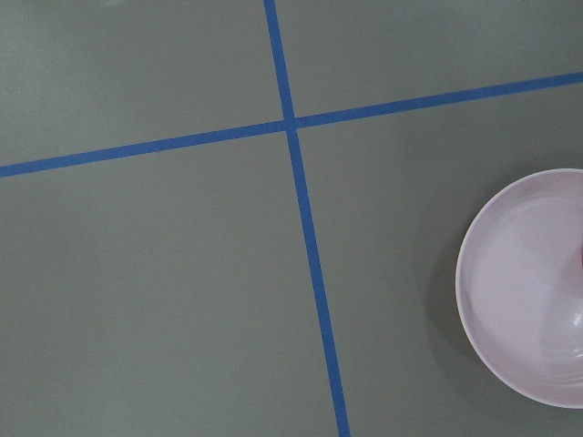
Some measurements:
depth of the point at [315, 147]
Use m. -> 0.385
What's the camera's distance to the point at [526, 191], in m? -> 0.367
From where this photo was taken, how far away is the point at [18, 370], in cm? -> 36.8
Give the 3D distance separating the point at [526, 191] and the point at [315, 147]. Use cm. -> 18.8
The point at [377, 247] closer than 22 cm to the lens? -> no
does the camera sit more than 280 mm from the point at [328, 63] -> yes
